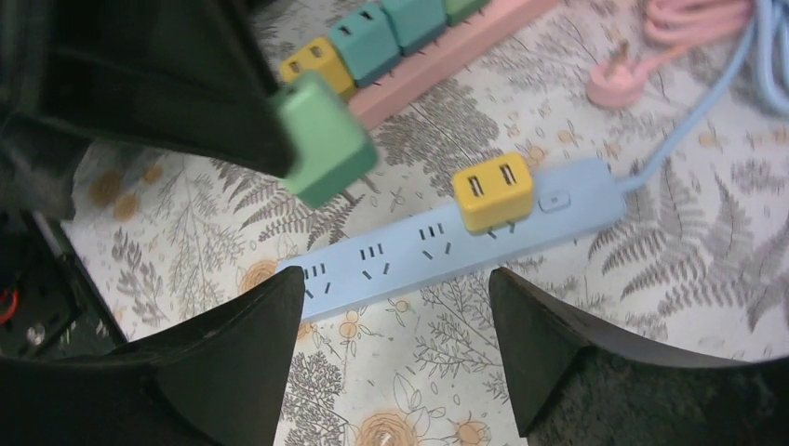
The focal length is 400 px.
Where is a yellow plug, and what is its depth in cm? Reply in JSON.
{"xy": [492, 190], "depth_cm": 21.3}
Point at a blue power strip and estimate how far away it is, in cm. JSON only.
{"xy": [400, 255], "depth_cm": 26.2}
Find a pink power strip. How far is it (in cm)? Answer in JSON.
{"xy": [447, 60], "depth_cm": 31.2}
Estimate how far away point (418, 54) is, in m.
0.310
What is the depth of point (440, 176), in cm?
30.4
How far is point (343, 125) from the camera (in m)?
0.161
